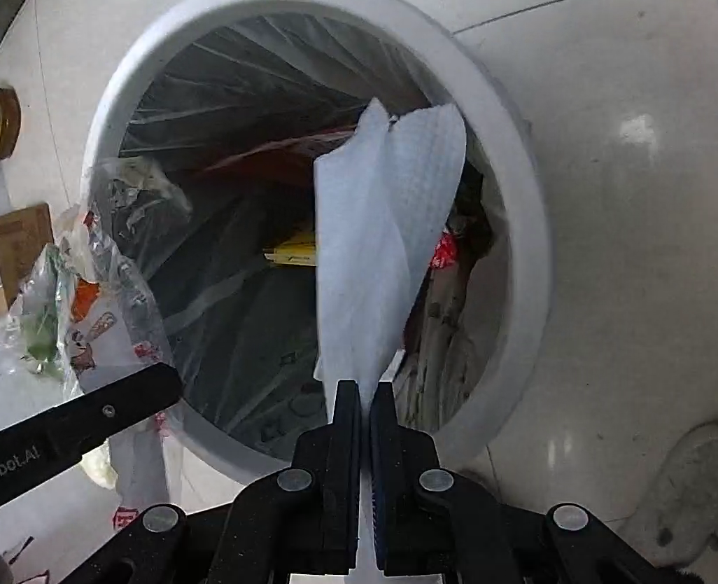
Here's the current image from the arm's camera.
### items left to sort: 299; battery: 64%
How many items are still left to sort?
There are 299 items left to sort.

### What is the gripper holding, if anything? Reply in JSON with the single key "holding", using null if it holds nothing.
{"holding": "a white sheet of tissue or cloth"}

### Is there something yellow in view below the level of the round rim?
Yes, a small yellow item can be seen down inside the rim.

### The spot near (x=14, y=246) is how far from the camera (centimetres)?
approximately 60.8 cm

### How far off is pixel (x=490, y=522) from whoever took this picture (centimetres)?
approximately 6.6 cm

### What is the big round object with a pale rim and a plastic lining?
It is a trash bin lined with a plastic bag.

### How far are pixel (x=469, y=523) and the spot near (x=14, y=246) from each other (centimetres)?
approximately 85.7 cm

